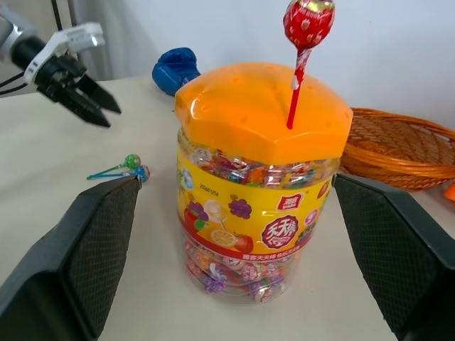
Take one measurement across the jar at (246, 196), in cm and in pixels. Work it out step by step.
Actual size ≈ 21.9 cm
Edges: (227, 294), (272, 64)
Apparent size = √((272 − 227)² + (294 − 64)²) = 234 px
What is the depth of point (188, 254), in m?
0.280
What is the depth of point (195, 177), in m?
0.217
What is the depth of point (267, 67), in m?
0.227
